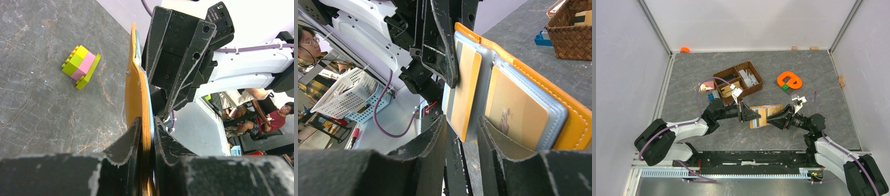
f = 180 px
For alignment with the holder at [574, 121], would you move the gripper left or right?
right

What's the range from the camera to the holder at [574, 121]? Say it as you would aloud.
eight centimetres

